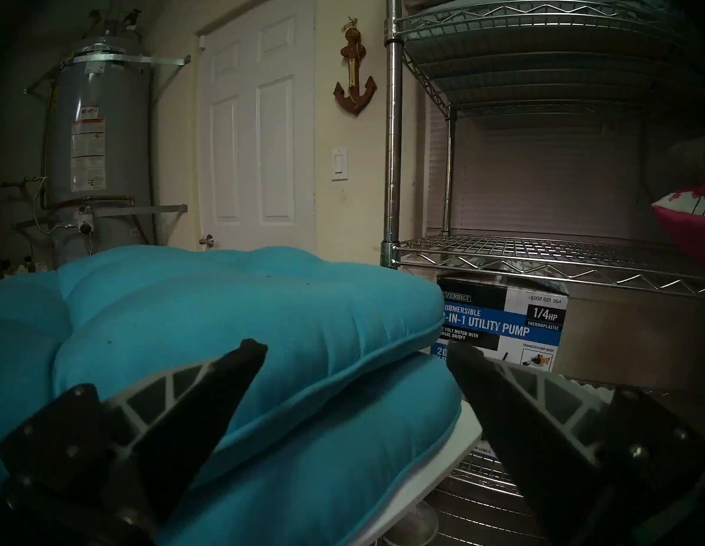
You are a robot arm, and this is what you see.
What's the camera's distance to the spot at 366,414? Use a full sentence.

Judging by eye, the spot at 366,414 is 0.232 m from the camera.

Compare the depth of the spot at 536,353 and the spot at 417,181. Which is farther? Use a full sentence.

Of the spot at 536,353 and the spot at 417,181, the one with the larger depth is the spot at 417,181.

Which is further off, the spot at 404,395 or the spot at 196,67? Use a full sentence.

In this photo, of the spot at 404,395 and the spot at 196,67, the more distant one is the spot at 196,67.

Measure the spot at 175,82 to the spot at 417,181, straight line. Use a full sentence.

In the real scene, the spot at 175,82 and the spot at 417,181 are separated by 1.557 m, point to point.

At what distance from the camera does the spot at 505,52 appear? Use a full sentence.

The distance between the camera and the spot at 505,52 comes out to 0.441 m.

Less than 0.7 m between the lens and the spot at 175,82?

no

